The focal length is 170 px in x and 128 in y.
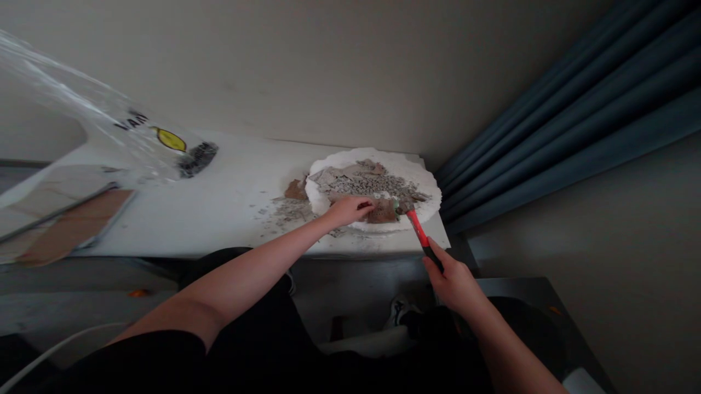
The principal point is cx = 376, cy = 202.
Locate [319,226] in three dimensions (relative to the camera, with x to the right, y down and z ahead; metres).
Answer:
(-0.113, 0.064, 0.339)

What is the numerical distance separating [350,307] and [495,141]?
1.025 meters

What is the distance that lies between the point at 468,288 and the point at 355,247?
12.89 inches

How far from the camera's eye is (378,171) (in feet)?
1.879

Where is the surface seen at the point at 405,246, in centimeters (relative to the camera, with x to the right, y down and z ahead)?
(9.3, 18.4, 54.7)

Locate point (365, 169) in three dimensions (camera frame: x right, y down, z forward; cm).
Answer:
(-3.8, -14.5, 56.8)

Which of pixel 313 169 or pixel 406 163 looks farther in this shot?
pixel 406 163

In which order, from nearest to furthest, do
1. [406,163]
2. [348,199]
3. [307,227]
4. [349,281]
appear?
1. [307,227]
2. [348,199]
3. [406,163]
4. [349,281]

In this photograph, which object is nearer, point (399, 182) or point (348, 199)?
point (348, 199)

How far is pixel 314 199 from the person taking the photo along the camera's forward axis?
47.3 centimetres

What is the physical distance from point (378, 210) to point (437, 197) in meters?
0.221

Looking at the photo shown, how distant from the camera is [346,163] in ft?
1.913

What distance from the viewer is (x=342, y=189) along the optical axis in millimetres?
505

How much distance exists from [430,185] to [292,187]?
47.5cm

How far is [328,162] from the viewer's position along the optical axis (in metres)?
0.572

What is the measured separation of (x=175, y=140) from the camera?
0.521 meters

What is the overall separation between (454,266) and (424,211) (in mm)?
260

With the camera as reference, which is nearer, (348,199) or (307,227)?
(307,227)

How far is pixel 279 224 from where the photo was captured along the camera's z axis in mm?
514

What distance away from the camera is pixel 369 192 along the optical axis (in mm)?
520

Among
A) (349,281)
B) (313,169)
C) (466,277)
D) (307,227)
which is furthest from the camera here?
(349,281)

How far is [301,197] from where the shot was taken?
578 mm

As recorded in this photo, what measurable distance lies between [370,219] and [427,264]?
0.205 metres
